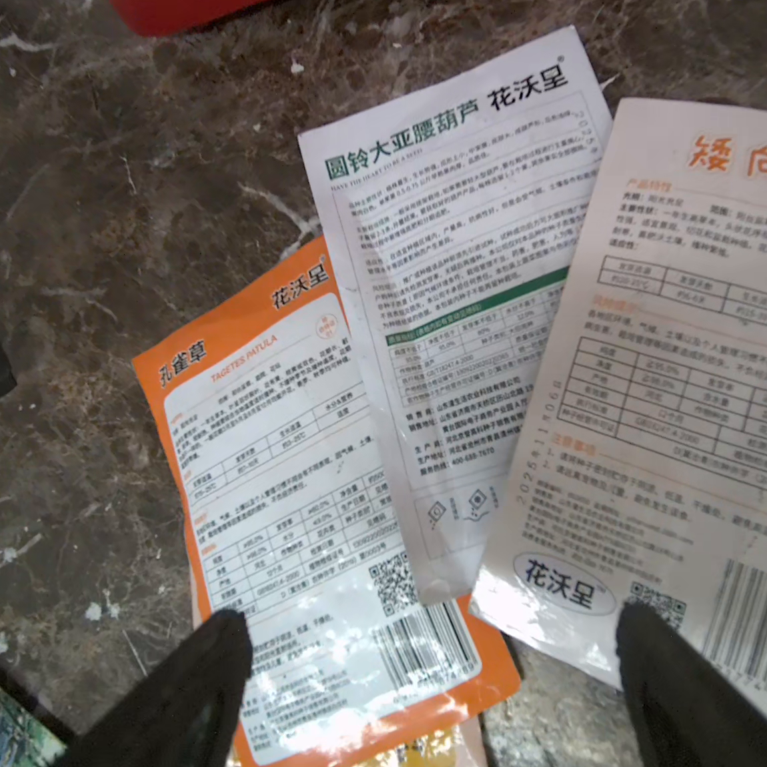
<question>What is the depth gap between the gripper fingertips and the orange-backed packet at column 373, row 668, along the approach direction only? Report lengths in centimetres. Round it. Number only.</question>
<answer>3</answer>
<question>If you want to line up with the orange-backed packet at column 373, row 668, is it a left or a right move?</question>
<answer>left</answer>
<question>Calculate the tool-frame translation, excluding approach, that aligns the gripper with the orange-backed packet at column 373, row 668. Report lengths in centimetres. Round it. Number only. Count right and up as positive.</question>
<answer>[-2, -6]</answer>
